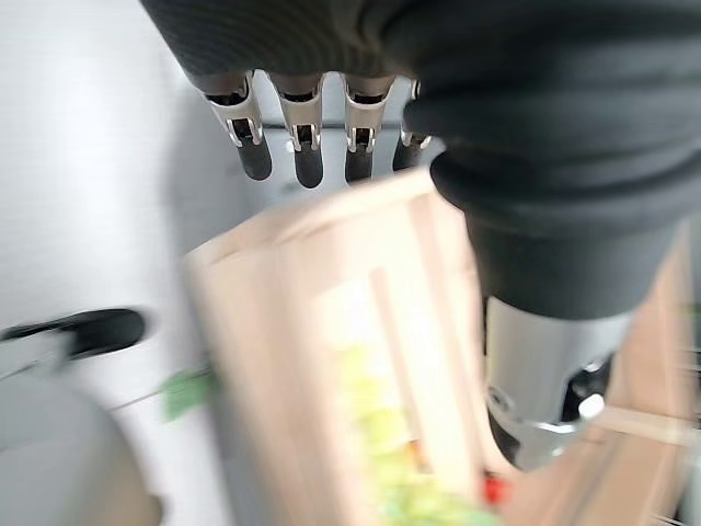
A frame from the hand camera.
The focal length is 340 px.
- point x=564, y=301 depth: 6.4 cm
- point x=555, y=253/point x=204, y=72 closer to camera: Point x=555, y=253
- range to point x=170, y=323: 59.6 cm
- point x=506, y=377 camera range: 8.1 cm
